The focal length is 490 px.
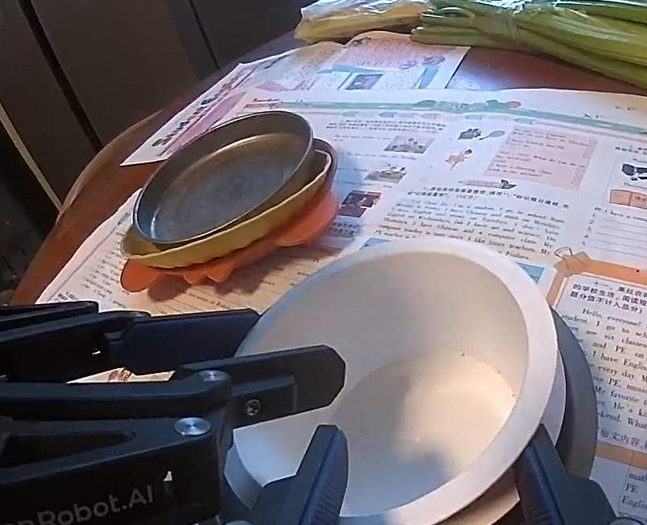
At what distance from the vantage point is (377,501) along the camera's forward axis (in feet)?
0.477

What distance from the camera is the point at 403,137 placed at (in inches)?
14.80

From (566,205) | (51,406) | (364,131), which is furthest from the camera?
(364,131)

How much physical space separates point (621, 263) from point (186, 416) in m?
0.211

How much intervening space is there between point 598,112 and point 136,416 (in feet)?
1.205

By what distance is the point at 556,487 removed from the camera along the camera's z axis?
0.080 metres

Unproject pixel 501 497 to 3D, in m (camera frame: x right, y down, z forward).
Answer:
(0.041, 0.056, 0.102)

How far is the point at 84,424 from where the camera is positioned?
0.081m

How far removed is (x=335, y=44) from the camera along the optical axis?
621mm

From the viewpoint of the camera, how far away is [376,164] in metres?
0.358

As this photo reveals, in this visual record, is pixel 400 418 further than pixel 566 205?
No

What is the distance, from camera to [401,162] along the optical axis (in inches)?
13.79

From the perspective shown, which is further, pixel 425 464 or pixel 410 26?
pixel 410 26

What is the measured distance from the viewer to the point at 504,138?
0.325 metres

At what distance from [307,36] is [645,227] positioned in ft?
1.791

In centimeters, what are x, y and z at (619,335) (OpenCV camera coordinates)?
(12.8, 3.1, 18.4)

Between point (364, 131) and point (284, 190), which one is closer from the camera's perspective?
point (284, 190)

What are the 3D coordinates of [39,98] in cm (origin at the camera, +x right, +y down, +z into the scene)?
(-90.6, -51.4, 128.8)

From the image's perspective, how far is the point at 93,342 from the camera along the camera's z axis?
151 millimetres

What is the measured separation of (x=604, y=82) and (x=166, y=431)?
1.396ft

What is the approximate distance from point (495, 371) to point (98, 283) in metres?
0.332

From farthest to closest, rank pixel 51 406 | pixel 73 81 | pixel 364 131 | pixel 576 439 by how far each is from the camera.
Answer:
pixel 73 81
pixel 364 131
pixel 576 439
pixel 51 406

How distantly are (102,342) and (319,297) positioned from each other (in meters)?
0.080
